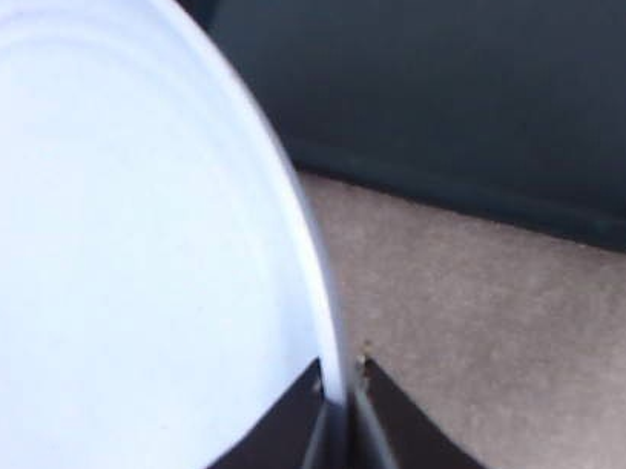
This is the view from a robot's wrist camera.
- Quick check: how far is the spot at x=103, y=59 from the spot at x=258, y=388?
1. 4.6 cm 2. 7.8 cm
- 2. 7.8 cm
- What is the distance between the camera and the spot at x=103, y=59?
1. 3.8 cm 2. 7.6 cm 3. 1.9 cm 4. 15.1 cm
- 4. 15.1 cm
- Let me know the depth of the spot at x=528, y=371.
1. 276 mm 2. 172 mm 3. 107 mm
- 1. 276 mm
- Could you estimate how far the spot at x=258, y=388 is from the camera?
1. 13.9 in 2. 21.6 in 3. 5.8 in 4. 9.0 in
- 3. 5.8 in
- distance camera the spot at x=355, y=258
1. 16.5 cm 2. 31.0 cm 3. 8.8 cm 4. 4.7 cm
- 2. 31.0 cm
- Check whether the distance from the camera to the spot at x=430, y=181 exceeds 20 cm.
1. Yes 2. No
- 1. Yes
